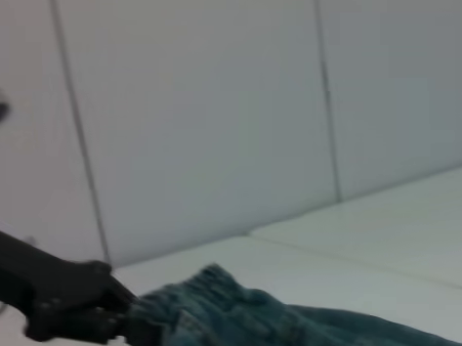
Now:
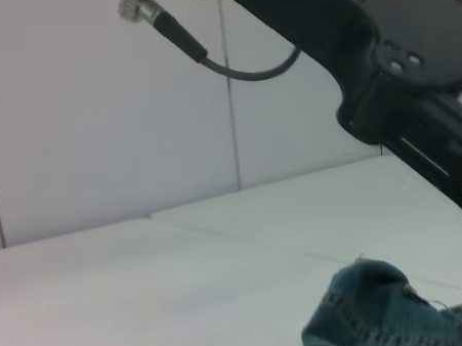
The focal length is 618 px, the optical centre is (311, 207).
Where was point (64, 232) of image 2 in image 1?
[165, 251]
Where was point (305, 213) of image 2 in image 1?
[409, 225]
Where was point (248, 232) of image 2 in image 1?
[349, 249]
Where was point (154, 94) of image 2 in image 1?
[248, 106]
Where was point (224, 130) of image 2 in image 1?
[320, 138]
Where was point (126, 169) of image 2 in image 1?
[224, 184]
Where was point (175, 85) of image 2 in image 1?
[270, 95]
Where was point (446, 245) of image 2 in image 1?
out of view
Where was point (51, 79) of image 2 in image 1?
[148, 98]
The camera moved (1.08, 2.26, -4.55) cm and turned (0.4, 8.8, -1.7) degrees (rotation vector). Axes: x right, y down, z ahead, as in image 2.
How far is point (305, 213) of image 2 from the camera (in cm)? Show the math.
In image 1: (409, 225)
Lens distortion: small
Without the rotation = (409, 225) rotated by (-0.4, -8.8, 1.7) degrees = (313, 231)
Parallax in y = 231 − 213 = 18 px
Pixels from centre = 231 − 207 = 24 px
Depth = (focal length × move down − pixels from centre × move ahead) ÷ parallax = (618 × 2.26 − 24 × (-4.55)) ÷ 18 = (1396.68 − (-109.2)) ÷ 18 = 1505.88 ÷ 18 = 83.7 cm
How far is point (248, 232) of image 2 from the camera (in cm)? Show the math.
In image 1: (349, 249)
Lens distortion: small
Without the rotation = (349, 249) rotated by (-0.4, -8.8, 1.7) degrees = (253, 253)
Parallax in y = 253 − 232 = 21 px
Pixels from centre = 253 − 207 = 46 px
Depth = (focal length × move down − pixels from centre × move ahead) ÷ parallax = (618 × 2.26 − 46 × (-4.55)) ÷ 21 = (1396.68 − (-209.3)) ÷ 21 = 1605.98 ÷ 21 = 76.5 cm
